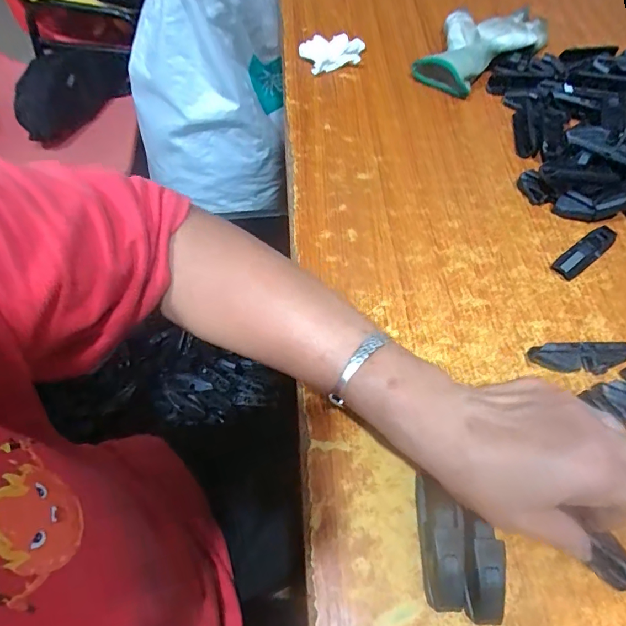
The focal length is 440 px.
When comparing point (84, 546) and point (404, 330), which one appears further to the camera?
point (404, 330)

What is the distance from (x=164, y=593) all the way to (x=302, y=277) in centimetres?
21.3

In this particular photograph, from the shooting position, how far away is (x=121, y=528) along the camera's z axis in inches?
9.60

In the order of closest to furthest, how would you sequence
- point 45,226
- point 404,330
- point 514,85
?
point 45,226
point 404,330
point 514,85

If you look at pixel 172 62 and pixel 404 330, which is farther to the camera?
pixel 172 62

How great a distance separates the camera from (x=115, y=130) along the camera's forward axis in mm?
1036

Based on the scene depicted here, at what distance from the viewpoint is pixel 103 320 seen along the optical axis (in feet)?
0.817

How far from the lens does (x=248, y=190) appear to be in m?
0.857

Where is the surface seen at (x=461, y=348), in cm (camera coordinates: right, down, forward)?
(11.6, 2.8, 33.6)

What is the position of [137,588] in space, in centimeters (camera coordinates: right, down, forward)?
(-9.6, 15.1, 23.6)

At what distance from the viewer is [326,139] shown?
0.457 meters

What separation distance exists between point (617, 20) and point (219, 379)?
781 millimetres

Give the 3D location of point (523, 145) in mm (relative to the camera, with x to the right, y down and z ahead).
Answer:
(220, -174, 457)

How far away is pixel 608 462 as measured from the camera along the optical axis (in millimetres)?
216

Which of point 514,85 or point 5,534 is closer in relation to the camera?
point 5,534

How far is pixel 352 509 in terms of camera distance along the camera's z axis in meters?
0.272

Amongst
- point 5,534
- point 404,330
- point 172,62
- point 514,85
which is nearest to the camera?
point 5,534

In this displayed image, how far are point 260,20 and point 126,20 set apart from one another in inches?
21.90

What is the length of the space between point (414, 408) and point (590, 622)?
164 mm

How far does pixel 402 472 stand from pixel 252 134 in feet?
2.189

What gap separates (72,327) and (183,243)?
0.256ft

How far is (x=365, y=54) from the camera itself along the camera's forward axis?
1.735 ft

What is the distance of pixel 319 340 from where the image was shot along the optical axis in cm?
25.4
